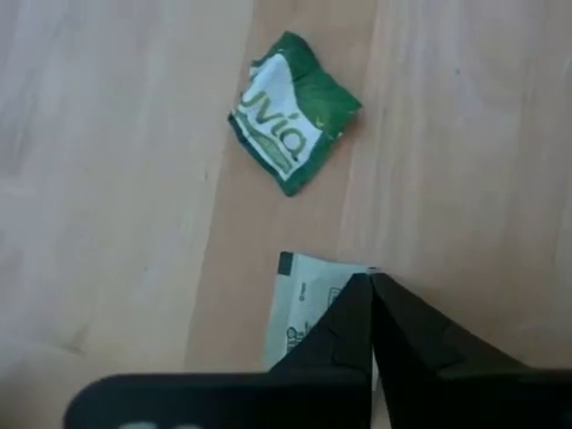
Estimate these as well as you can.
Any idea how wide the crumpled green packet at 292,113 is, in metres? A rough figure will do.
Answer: Looks like 0.03 m.
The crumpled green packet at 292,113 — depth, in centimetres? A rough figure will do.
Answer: About 11 cm from the camera.
